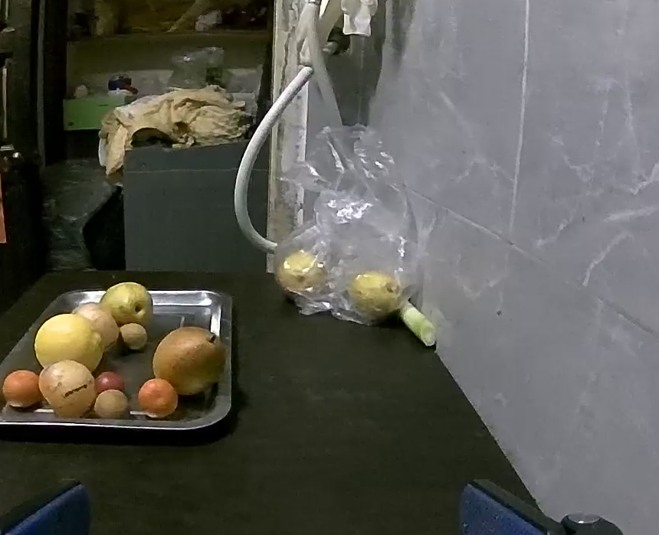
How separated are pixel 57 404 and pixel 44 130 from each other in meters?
1.778

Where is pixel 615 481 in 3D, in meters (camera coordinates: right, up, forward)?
(0.158, -0.109, 0.267)

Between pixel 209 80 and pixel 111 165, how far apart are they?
2.101 feet

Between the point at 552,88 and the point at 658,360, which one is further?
the point at 552,88

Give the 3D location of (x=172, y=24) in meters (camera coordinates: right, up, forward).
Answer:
(-0.592, 0.979, 2.059)

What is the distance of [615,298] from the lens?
289 millimetres

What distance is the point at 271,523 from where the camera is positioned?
0.309 metres

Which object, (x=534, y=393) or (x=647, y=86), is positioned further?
(x=534, y=393)

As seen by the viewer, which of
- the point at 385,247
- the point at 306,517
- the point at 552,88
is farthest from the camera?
the point at 385,247

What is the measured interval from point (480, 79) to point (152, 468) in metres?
0.411

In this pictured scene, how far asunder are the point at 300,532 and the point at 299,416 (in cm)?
13.2

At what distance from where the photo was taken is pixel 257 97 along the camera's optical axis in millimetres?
2001

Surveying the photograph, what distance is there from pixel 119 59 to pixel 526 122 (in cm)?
206.2

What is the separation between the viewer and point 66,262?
1.839 m

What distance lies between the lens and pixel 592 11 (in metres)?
0.299

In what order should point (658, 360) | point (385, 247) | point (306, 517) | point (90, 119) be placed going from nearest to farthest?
point (658, 360) < point (306, 517) < point (385, 247) < point (90, 119)

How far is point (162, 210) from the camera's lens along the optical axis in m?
1.371

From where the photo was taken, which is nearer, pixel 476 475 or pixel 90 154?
pixel 476 475

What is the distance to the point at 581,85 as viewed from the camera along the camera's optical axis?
0.320 m

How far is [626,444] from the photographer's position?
0.864 ft

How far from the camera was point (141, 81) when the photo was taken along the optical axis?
211.3cm

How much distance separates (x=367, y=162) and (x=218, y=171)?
74.7cm

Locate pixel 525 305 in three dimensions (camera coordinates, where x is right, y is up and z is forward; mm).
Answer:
(142, -24, 396)
